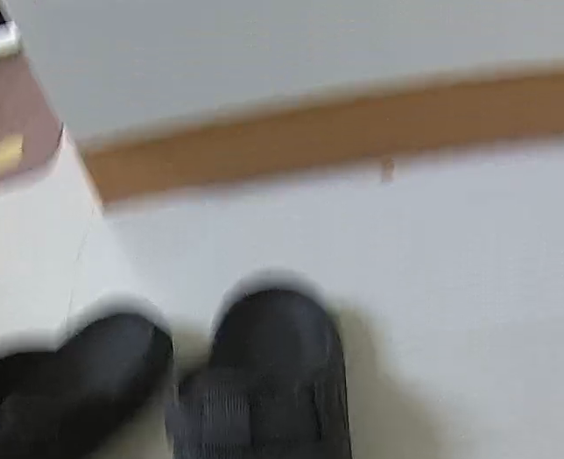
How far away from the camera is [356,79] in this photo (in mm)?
552

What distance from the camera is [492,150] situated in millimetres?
619

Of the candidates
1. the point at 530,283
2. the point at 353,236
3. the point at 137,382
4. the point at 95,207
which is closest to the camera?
the point at 137,382

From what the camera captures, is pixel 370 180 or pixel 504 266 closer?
pixel 504 266

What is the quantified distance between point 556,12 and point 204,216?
384mm

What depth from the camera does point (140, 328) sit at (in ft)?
1.57

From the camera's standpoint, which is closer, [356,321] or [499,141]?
[356,321]

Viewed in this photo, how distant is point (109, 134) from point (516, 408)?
0.41 metres

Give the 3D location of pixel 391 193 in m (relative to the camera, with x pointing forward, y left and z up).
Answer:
(0.602, -0.102, 0.035)

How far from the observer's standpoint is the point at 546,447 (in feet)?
1.29

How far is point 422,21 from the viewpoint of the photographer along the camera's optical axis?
1.695 ft

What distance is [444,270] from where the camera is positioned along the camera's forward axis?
1.714 ft

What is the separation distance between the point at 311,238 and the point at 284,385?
229 millimetres

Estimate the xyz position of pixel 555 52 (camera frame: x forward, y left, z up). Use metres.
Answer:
(0.537, -0.253, 0.162)

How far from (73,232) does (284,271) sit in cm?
24.0

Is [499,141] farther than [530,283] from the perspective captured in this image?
Yes

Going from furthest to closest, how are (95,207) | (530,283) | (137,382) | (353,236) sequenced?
(95,207), (353,236), (530,283), (137,382)

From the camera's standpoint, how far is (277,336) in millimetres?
457

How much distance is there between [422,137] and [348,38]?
0.13 meters

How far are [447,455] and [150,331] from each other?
233 millimetres

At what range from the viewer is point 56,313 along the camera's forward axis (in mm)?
567

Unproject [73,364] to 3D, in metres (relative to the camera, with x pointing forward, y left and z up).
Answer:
(0.472, 0.159, -0.103)

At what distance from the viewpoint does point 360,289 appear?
0.53 metres
